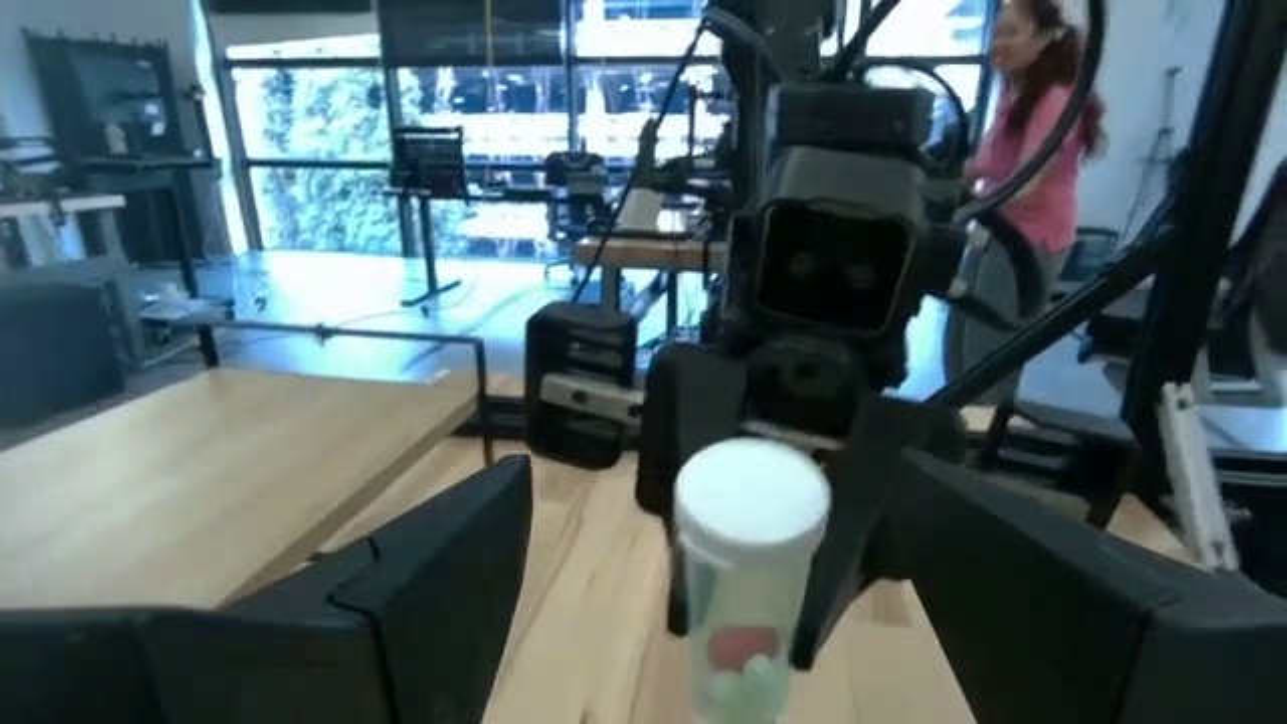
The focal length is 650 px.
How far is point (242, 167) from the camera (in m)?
4.52
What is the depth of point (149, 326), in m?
3.30
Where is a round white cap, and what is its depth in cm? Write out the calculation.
Location: (753, 491)
Edges: (676, 502), (829, 502)
Span in pixels = 829 − 676 = 153 px
True span ≈ 2.6 cm
Depth = focal length × true span ÷ span in pixels = 650 × 2.6 ÷ 153 = 11.0 cm
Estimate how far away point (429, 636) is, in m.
0.07
